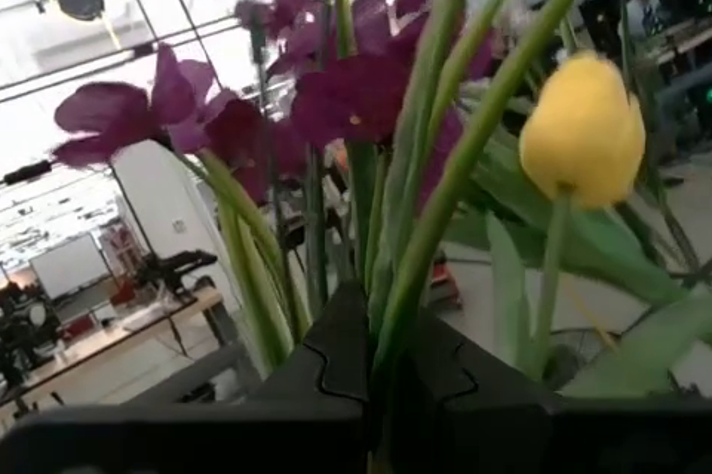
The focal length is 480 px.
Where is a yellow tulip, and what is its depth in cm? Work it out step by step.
Pixel: (585, 131)
Edge pixels: (536, 108), (641, 159)
Size in pixels = √((641 − 536)² + (159 − 108)²) = 117 px
True size ≈ 3.9 cm
Depth = focal length × true size / size in pixels = 480 × 3.9 / 117 = 16.0 cm
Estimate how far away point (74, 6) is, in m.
3.484
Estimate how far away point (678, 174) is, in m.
3.507
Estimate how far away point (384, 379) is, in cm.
8.2
